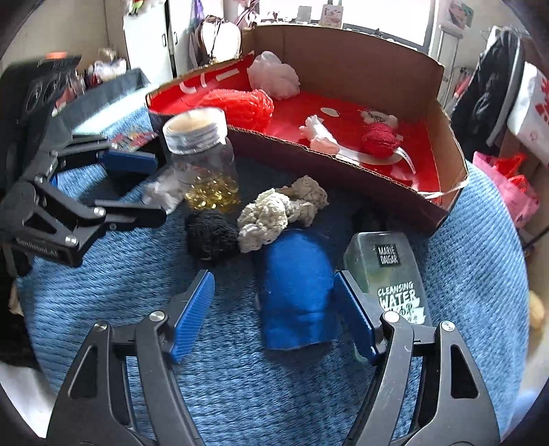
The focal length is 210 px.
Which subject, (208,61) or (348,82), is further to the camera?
(208,61)

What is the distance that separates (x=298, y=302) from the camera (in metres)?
0.111

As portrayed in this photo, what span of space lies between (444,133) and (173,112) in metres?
0.345

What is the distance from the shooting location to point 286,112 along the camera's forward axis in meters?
0.282

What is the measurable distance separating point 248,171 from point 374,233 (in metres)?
0.125

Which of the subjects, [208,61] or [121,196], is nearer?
[121,196]

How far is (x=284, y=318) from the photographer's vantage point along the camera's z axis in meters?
0.109

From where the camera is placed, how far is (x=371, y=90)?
291mm

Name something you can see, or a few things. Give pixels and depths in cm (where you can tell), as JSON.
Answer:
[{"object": "box", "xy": [343, 55], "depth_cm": 26.8}, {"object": "cream crochet scrunchie", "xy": [274, 212], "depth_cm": 12.1}, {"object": "black scrunchie", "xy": [210, 233], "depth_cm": 12.5}, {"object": "cleansing water bottle", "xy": [391, 274]}]

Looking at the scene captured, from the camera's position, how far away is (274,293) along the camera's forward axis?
0.118 m

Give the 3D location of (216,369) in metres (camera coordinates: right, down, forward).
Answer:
(-0.032, 0.086, 0.096)

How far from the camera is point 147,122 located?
0.924 ft

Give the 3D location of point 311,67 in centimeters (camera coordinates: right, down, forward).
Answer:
(7.2, -27.9, 31.5)

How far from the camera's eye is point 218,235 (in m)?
0.126

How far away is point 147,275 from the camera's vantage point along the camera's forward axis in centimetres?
13.2

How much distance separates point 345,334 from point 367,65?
379mm

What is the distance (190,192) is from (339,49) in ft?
1.123

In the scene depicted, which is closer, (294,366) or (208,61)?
(294,366)
